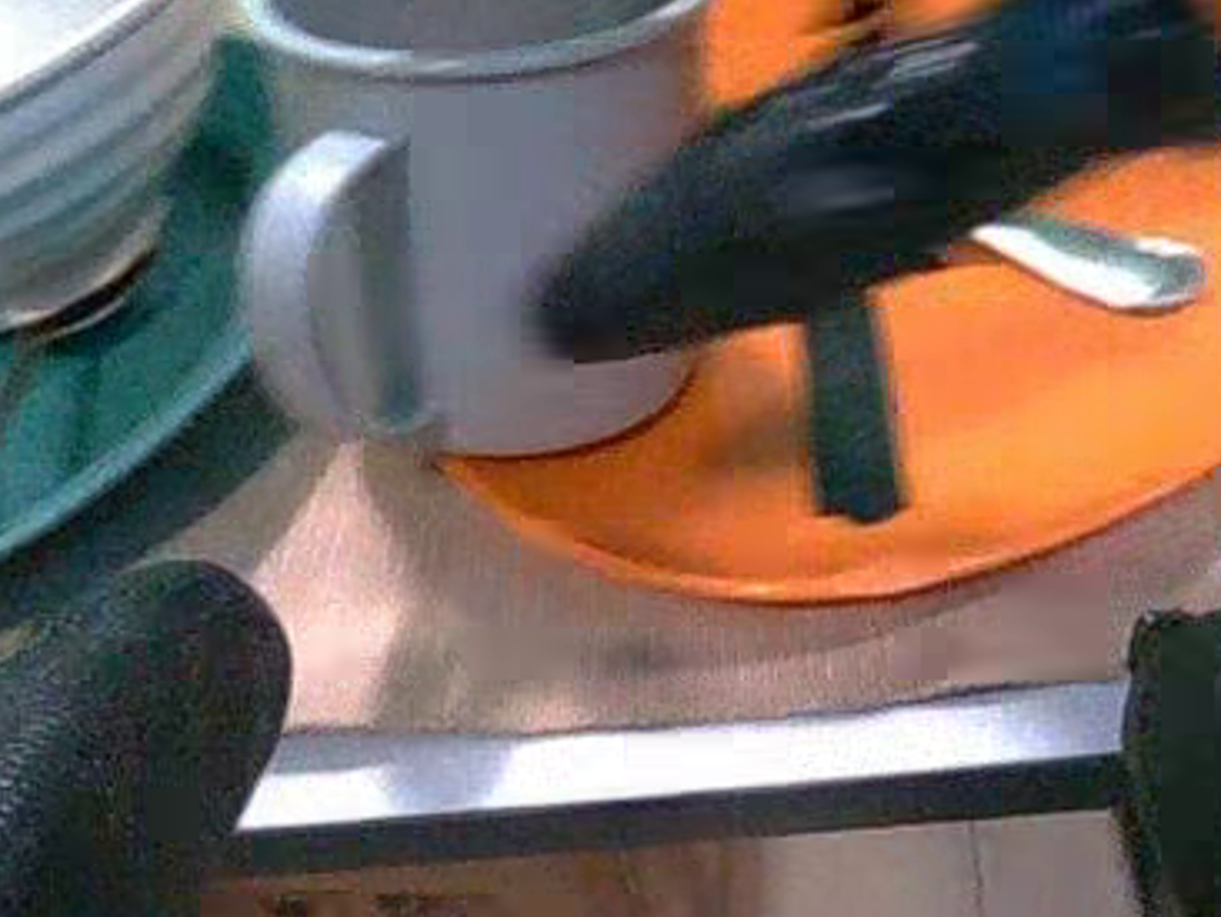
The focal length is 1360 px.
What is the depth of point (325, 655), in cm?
25.4
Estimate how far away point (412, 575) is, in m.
0.262
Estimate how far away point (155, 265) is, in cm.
32.9
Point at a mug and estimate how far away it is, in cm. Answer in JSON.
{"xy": [465, 118], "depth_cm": 20.2}
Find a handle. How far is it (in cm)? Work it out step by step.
Location: (331, 335)
Edges: (317, 142), (342, 434)
Apparent span = sqrt((342 - 317)^2 + (434 - 142)^2) = 293 px
True span ≈ 4.5 cm
Depth = focal length * true span / apparent span = 1360 * 4.5 / 293 = 20.9 cm
